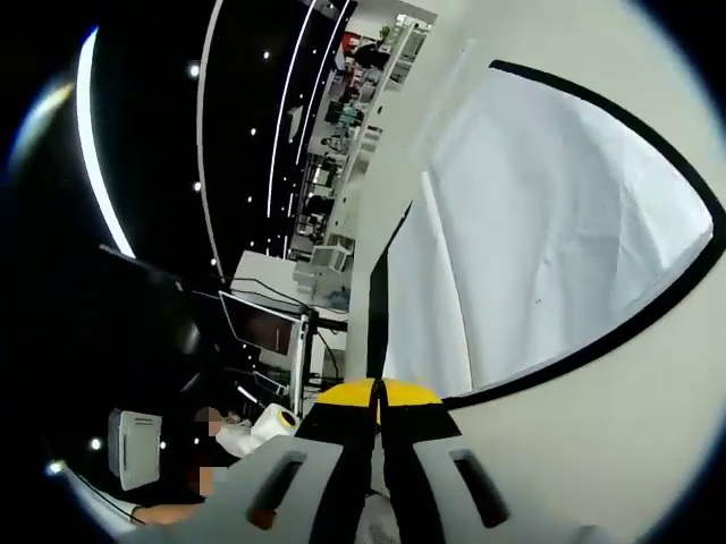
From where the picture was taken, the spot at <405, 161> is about 48.8 cm away.
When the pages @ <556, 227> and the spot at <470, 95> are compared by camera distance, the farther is the spot at <470, 95>.
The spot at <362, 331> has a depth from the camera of 52.2 cm.
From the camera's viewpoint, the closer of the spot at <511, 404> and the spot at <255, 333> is the spot at <511, 404>.
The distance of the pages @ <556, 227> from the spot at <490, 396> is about 12.4 cm.
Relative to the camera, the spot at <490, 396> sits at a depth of 14.4 cm.
